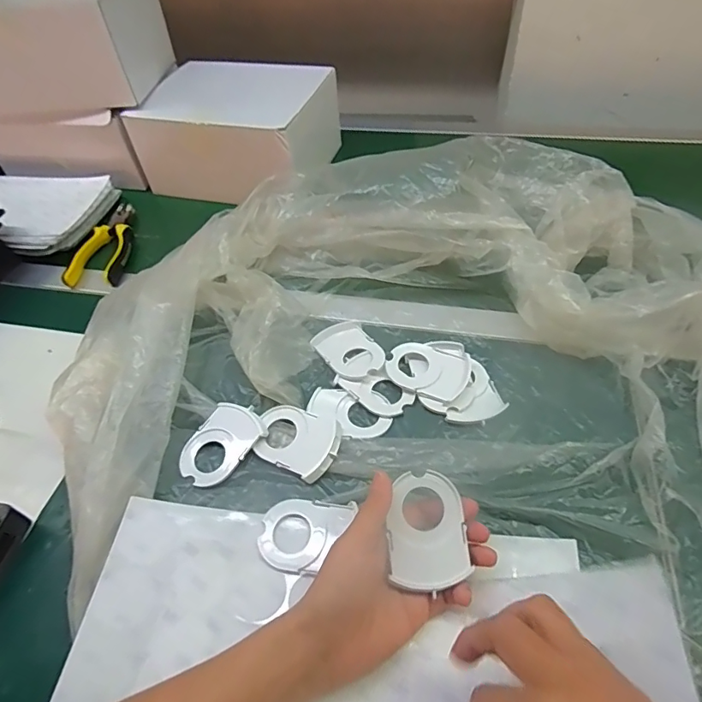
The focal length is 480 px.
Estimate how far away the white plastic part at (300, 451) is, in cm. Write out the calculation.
Edge pixels: (260, 417), (341, 440)
Real size across the view ≈ 7.4 cm
Size in the image = √((341 - 260)² + (440 - 417)²) = 84 px
Depth = focal length · real size / size in the image = 480 · 7.4 / 84 = 42.3 cm
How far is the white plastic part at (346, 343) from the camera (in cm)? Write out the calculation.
Edge pixels: (325, 328), (367, 375)
Real size across the view ≈ 6.4 cm
Size in the image = √((367 - 325)² + (375 - 328)²) = 63 px
Depth = focal length · real size / size in the image = 480 · 6.4 / 63 = 48.8 cm
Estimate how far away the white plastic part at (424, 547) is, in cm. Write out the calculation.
Edge pixels: (429, 469), (429, 593)
Real size across the view ≈ 8.6 cm
Size in the image = 593 - 469 = 124 px
Depth = focal length · real size / size in the image = 480 · 8.6 / 124 = 33.3 cm
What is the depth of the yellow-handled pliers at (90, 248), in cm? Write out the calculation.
Edge pixels: (125, 202), (72, 289)
Real size across the view ≈ 13.5 cm
Size in the image = √((125 - 72)² + (289 - 202)²) = 102 px
Depth = focal length · real size / size in the image = 480 · 13.5 / 102 = 63.5 cm
